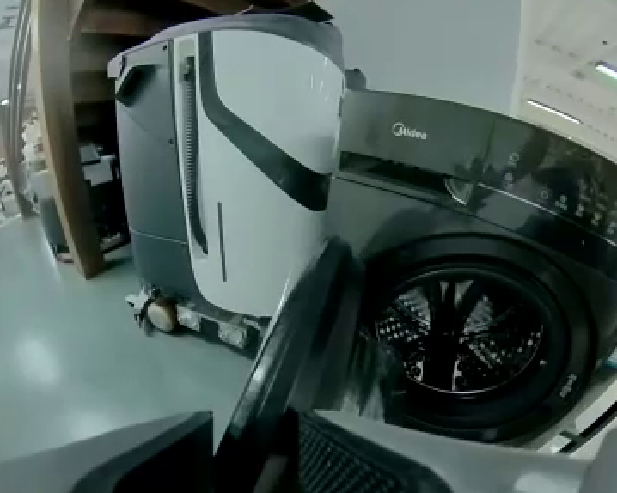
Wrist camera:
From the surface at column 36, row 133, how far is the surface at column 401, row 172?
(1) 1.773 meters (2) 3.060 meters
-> 1
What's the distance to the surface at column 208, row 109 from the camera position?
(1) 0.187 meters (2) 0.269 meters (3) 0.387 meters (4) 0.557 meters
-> 4
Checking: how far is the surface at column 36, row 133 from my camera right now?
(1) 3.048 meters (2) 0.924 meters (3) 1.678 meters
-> 2
